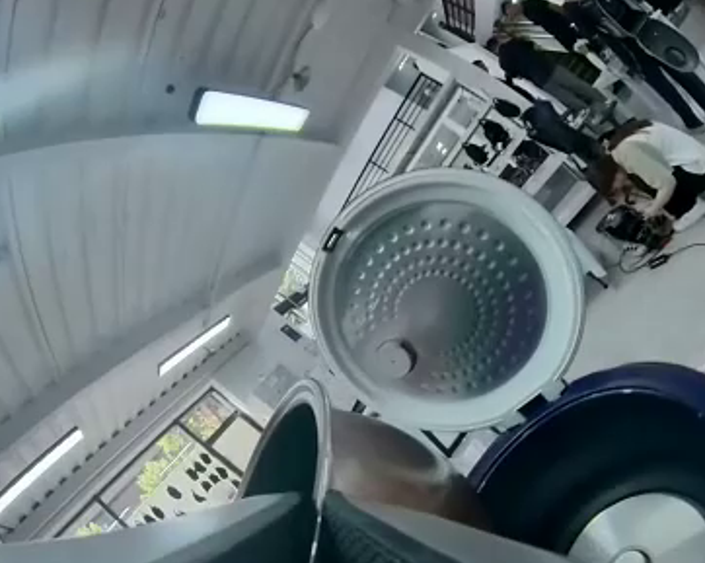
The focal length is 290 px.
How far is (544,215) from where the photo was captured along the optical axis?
236mm

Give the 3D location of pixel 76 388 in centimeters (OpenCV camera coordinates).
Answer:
(-243.1, 81.9, 182.0)

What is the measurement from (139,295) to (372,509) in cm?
301.2

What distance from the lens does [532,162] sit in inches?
116.35

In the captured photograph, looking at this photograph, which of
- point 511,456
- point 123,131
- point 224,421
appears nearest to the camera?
point 511,456

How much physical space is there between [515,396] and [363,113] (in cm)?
388.7

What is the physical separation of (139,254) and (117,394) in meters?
1.972

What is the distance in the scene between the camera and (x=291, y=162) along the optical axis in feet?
10.591

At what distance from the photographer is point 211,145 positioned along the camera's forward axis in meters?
2.156

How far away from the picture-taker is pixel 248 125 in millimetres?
1905

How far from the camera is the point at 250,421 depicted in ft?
14.300

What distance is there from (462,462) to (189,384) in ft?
14.130

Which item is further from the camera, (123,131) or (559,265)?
(123,131)

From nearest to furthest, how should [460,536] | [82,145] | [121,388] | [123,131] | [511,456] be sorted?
[460,536], [511,456], [82,145], [123,131], [121,388]

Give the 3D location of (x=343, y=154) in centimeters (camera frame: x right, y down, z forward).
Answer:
(-9.1, -165.1, 384.6)

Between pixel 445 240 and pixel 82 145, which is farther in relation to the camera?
pixel 82 145

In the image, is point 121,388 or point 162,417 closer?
point 121,388

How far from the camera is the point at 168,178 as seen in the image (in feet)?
6.445

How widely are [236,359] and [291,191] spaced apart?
10.060 feet

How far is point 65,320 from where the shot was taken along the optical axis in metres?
1.641

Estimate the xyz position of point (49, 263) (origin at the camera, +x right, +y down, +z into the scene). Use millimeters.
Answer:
(-1897, -234, 1349)

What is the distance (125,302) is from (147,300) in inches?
10.95

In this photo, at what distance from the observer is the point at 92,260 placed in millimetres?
1685
